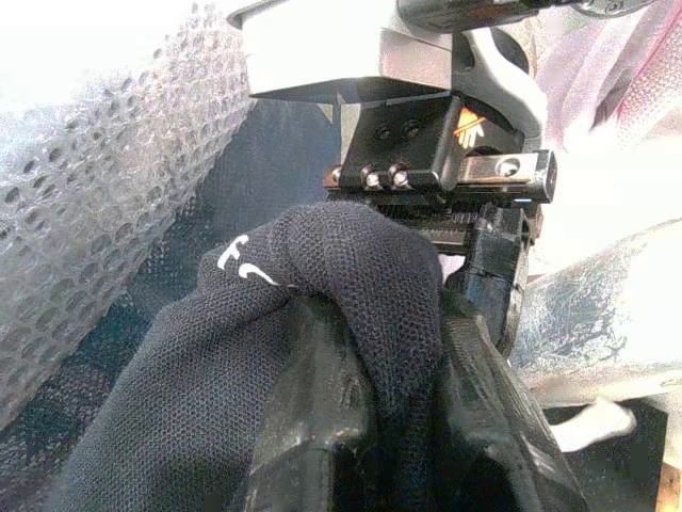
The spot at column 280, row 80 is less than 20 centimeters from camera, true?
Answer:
yes
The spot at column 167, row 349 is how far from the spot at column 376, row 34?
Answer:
7.5 centimeters
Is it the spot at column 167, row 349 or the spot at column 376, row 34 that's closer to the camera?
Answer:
the spot at column 376, row 34
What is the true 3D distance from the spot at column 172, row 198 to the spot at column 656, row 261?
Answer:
25.8 centimeters
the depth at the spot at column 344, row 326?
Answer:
7.4 centimeters
